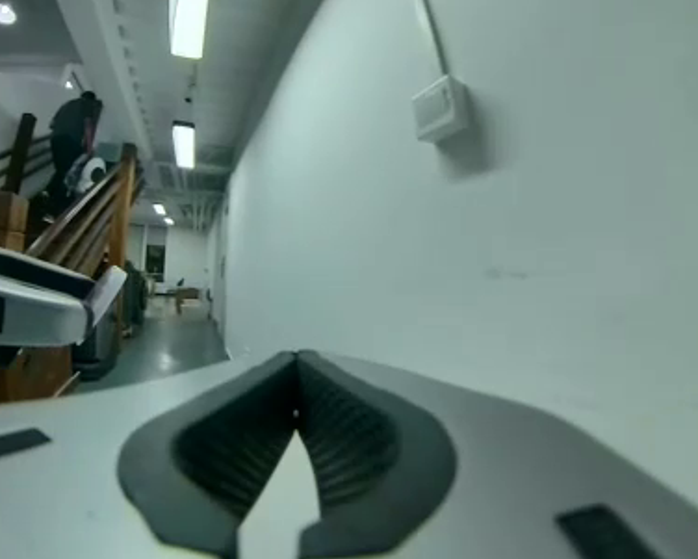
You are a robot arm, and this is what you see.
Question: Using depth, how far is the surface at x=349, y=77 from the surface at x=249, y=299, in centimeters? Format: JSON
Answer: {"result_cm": 160.7}

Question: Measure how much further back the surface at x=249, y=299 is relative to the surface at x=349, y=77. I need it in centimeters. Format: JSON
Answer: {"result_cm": 123.5}

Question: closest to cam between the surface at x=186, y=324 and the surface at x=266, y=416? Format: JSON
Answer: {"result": "surface at x=266, y=416"}

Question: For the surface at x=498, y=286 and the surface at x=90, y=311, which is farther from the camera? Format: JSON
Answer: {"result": "surface at x=498, y=286"}

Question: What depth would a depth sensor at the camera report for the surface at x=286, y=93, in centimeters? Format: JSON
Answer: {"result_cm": 120.9}

